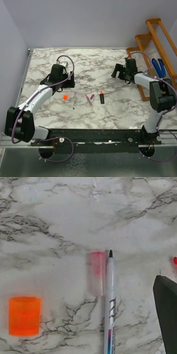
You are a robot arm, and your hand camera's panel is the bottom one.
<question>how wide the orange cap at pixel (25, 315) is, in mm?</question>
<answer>about 28 mm</answer>
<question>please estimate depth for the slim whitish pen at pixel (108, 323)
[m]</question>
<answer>about 0.263 m</answer>
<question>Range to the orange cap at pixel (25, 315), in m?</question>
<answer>about 0.243 m</answer>
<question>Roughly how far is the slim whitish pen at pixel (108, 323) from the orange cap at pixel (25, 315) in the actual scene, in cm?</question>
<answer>about 7.5 cm</answer>
